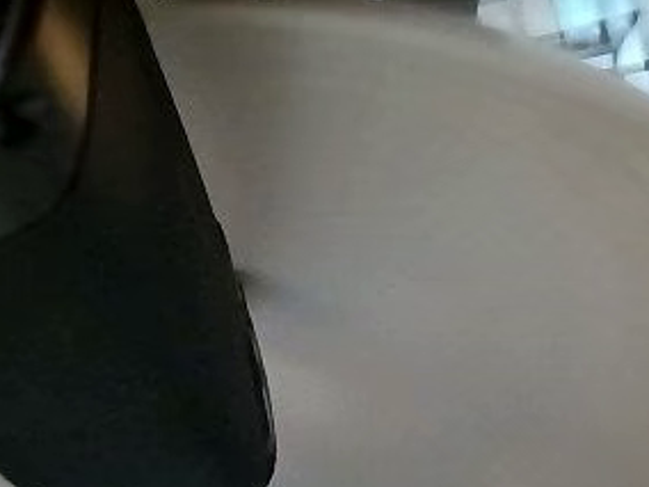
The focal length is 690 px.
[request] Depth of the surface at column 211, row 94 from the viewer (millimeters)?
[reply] Around 104 millimeters
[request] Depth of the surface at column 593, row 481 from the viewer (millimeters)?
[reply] Around 149 millimeters
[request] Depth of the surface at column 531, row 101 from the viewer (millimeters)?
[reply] Around 97 millimeters
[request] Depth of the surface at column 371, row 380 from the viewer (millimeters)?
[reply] Around 144 millimeters
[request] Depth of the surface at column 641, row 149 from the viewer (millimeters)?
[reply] Around 99 millimeters
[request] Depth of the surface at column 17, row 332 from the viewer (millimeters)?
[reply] Around 71 millimeters
